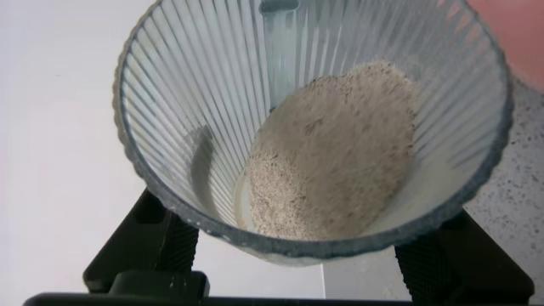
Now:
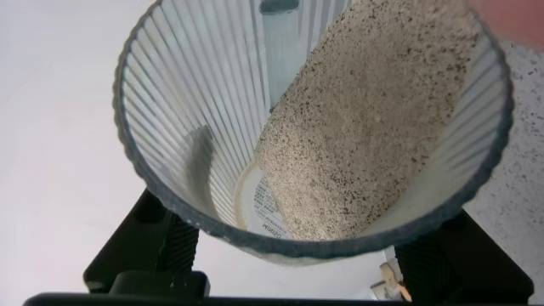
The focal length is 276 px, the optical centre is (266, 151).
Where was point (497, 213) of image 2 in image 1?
hidden
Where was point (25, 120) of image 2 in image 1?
out of view
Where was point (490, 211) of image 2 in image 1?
hidden
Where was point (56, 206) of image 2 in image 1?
out of view
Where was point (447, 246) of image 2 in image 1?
on the gripper
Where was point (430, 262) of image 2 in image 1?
on the gripper
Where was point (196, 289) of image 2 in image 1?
on the gripper
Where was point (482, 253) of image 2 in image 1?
on the gripper
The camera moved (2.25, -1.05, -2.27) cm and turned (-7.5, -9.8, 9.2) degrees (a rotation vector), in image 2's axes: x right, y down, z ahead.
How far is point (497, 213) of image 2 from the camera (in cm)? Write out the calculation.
In image 1: hidden, so can't triangulate
Depth ≈ 27.2 cm
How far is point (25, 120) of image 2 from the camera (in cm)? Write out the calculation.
In image 1: out of view, so can't triangulate
Depth ≈ 37.3 cm
